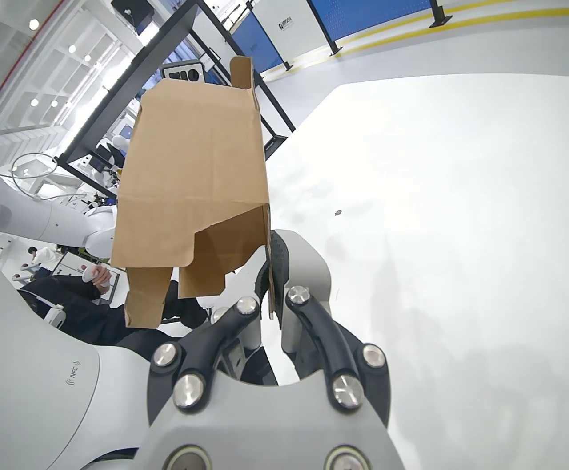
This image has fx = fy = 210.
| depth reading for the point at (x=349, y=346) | 72 mm. |
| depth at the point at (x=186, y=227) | 108 mm. |
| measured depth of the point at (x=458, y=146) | 301 mm. |
